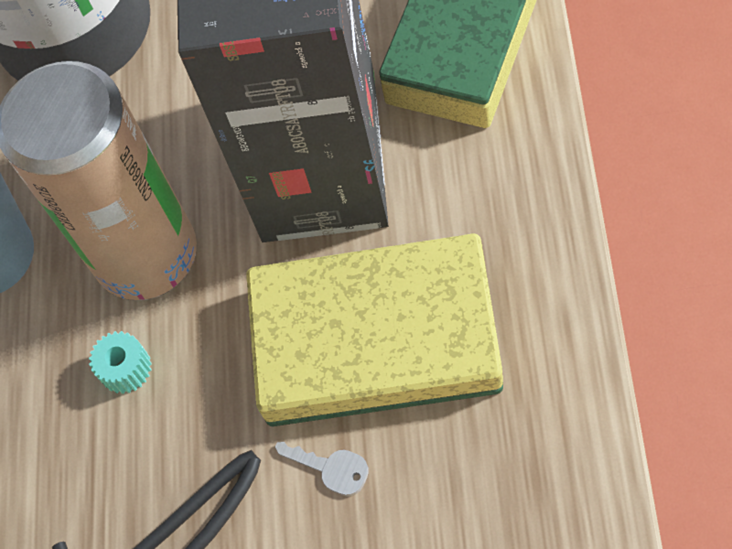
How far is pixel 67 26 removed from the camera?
2.114ft

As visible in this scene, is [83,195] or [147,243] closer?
[83,195]

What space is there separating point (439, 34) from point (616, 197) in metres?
0.819

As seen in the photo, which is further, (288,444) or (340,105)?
(288,444)

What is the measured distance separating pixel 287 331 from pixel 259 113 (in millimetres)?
108

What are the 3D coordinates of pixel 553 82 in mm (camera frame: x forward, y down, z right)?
(656, -97, 94)

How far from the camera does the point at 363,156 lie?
22.43 inches

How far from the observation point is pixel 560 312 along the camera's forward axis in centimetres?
60.4

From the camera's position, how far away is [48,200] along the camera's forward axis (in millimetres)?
540

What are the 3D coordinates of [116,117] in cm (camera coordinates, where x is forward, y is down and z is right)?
(52.1, -6.3, -10.0)

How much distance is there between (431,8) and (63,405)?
26.4 centimetres

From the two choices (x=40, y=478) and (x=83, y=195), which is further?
(x=40, y=478)

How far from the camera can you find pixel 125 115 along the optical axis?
528 mm

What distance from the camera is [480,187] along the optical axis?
0.636m

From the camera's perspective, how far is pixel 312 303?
23.39 inches

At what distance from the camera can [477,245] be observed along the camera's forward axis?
59.6cm

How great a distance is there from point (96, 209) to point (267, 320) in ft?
0.315
